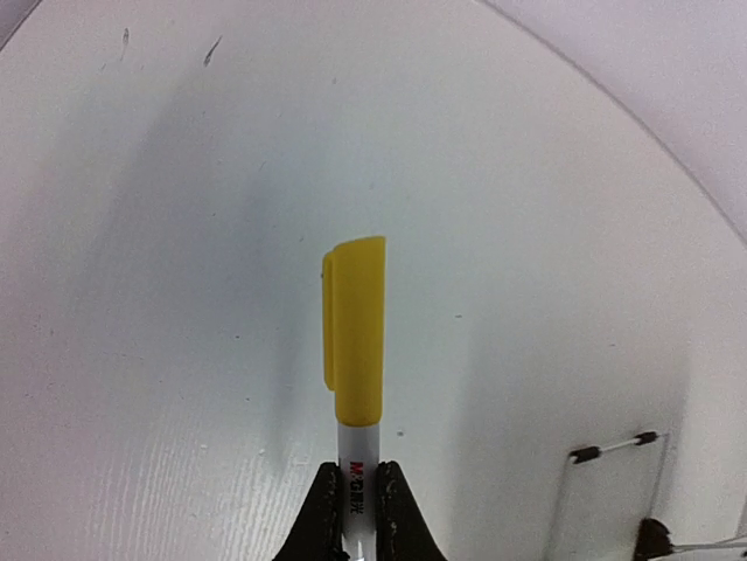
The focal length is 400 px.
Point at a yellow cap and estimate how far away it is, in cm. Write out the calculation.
Position in the image: (354, 265)
Endpoints: (353, 241), (353, 426)
Apparent size = 426 - 241 = 185 px
True size: about 4.1 cm
Distance from the camera = focal length * true size / apparent size = 400 * 4.1 / 185 = 8.9 cm
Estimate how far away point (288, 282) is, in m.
0.213
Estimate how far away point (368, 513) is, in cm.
8.5
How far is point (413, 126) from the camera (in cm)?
25.8
